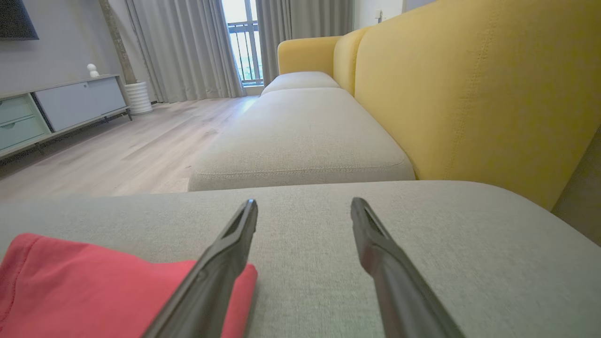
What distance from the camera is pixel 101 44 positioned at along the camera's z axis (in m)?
2.518

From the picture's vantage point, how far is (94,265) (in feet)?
0.606

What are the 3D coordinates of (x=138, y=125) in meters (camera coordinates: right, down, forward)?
(-1.698, -0.648, 2.377)

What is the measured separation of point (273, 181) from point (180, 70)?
361.9cm

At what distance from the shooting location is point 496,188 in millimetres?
376

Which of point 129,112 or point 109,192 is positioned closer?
point 109,192

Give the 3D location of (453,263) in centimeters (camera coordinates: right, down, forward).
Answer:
(15.0, 7.5, 22.4)

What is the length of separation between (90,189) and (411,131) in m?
1.560

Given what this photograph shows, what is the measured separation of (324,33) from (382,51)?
8.735 feet

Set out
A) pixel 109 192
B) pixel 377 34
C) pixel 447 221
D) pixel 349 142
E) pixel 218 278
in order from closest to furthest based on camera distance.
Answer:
pixel 218 278
pixel 447 221
pixel 349 142
pixel 377 34
pixel 109 192

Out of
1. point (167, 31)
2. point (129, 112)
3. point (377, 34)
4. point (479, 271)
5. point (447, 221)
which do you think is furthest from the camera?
point (167, 31)

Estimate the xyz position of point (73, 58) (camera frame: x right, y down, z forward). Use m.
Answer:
(-2.286, -1.297, 2.202)

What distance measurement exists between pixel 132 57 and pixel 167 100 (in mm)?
720

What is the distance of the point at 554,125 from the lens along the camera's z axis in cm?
40.3

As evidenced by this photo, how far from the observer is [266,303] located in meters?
0.195

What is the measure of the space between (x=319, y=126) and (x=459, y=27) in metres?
0.382

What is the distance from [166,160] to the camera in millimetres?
1487

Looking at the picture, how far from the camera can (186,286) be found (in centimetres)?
6.6

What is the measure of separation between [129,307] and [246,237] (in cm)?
13.6

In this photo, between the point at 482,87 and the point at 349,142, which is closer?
the point at 482,87

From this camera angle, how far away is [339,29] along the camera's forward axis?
2.999 meters

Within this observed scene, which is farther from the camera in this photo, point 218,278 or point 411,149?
point 411,149

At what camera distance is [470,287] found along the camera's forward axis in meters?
0.201
